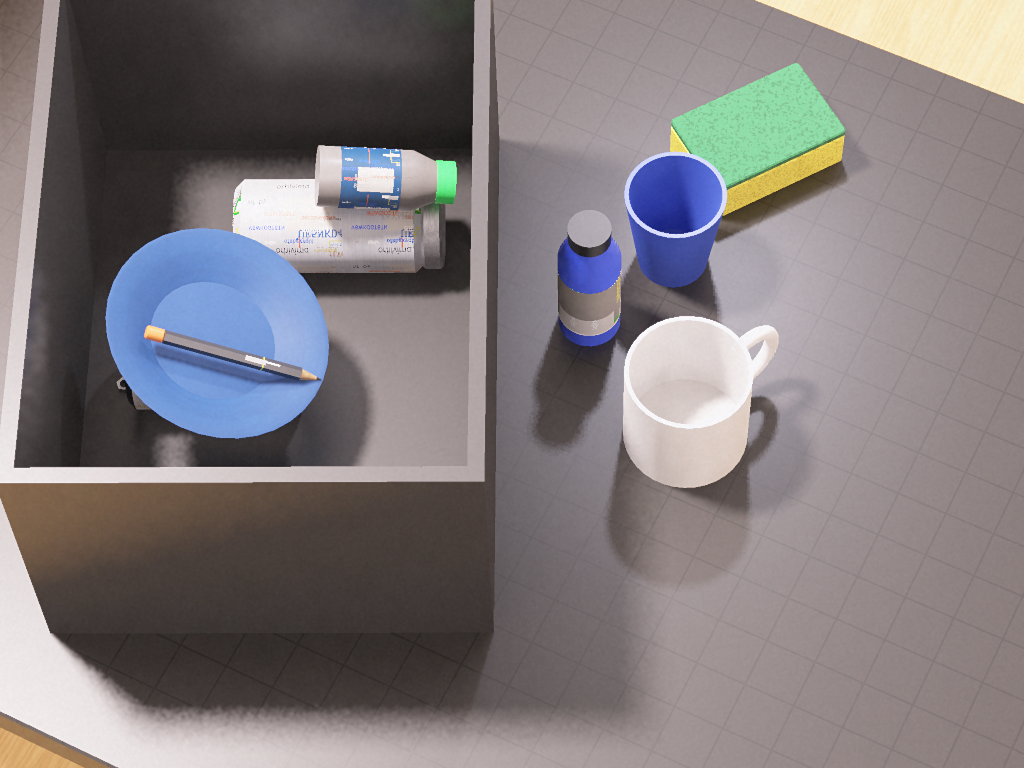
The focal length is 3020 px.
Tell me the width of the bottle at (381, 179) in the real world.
0.04 meters
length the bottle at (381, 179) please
0.10 meters
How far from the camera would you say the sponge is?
2.18 meters
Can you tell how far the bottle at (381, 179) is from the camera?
2.08 meters
